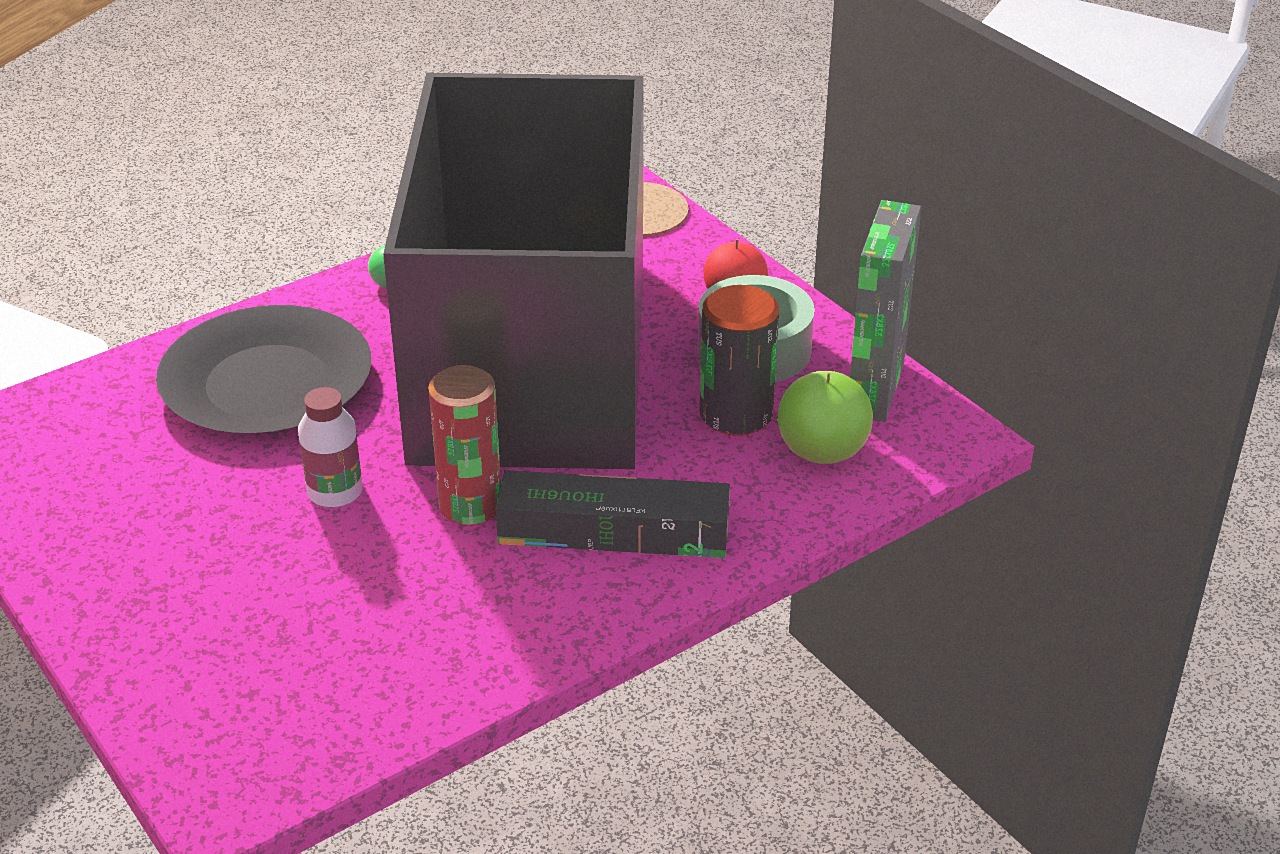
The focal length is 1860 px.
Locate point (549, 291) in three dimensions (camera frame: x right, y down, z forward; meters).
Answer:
(-0.073, -0.109, 1.501)

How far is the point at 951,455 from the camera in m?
1.632

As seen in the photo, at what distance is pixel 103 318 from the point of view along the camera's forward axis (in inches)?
131.93

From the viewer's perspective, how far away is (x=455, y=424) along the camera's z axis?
148.7 centimetres

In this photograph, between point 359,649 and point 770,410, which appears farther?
point 770,410

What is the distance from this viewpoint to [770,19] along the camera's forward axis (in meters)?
4.268

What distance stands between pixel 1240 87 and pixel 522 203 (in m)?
2.686

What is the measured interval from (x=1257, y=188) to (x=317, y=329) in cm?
87.8

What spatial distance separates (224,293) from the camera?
341.2cm

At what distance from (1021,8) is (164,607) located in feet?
7.464

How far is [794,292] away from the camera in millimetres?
1742

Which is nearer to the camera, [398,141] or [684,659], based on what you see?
[684,659]

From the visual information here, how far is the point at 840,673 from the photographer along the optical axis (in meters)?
2.656

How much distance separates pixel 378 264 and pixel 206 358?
191mm

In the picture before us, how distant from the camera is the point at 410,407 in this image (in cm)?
158.0

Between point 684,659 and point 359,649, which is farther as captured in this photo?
point 684,659

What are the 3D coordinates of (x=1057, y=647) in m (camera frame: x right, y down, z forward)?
(0.495, 0.261, 2.211)
